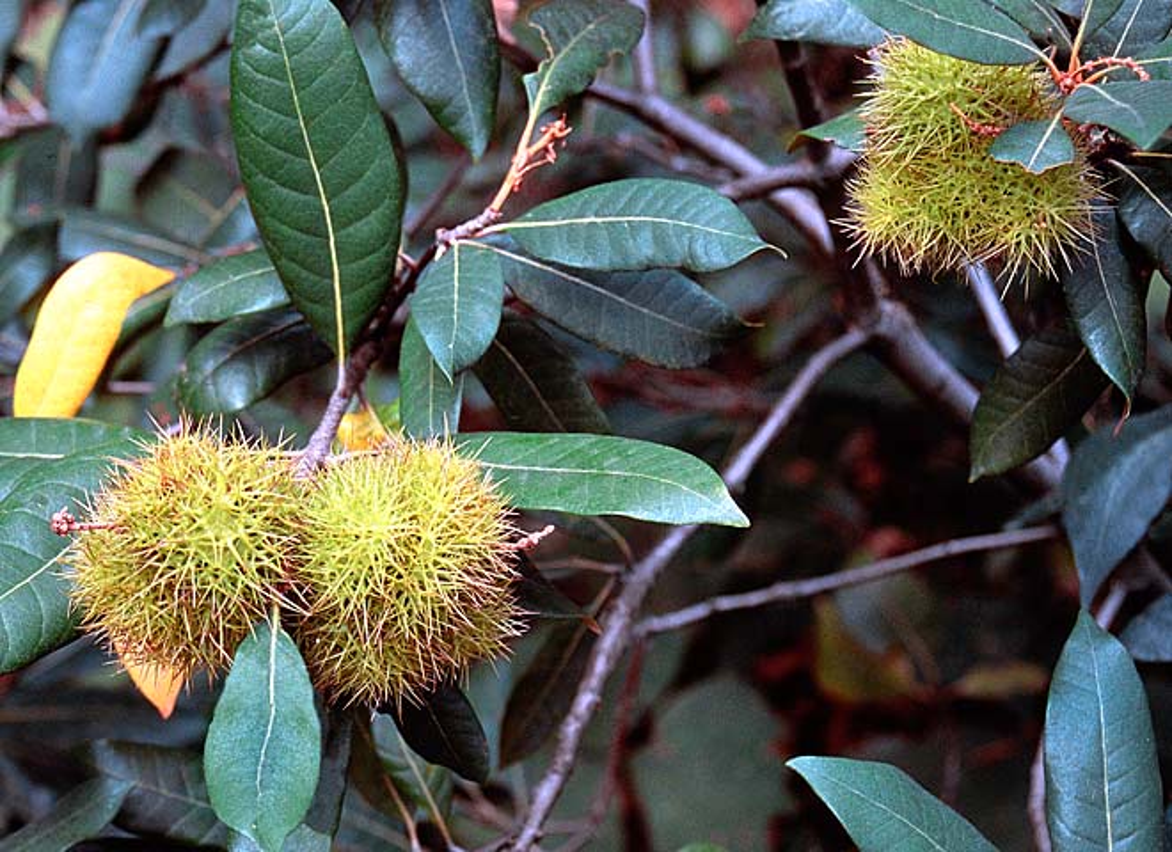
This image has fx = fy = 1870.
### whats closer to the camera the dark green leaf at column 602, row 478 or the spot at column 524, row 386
dark green leaf at column 602, row 478

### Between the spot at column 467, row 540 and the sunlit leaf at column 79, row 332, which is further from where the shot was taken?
sunlit leaf at column 79, row 332

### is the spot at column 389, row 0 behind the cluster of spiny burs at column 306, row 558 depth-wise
yes

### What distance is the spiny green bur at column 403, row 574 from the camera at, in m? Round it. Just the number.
0.29

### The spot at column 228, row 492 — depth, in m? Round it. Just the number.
0.29

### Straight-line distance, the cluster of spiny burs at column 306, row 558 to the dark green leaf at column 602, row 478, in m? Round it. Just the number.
0.05

